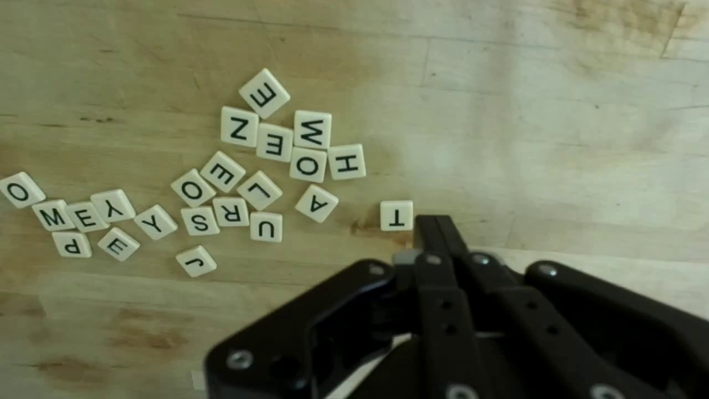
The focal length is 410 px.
Set the gripper width for the tile letters: how wide is it, in metres? Tell me briefly.
=> That'd be about 0.019 metres.
What's the range from the camera to the wooden table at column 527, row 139, in metres? Tell me briefly.
=> I'd estimate 0.212 metres.
How far is the tile letters at column 317, row 204 located from the wooden table, in metres? Tell me briefly.
=> Estimated: 0.118 metres.
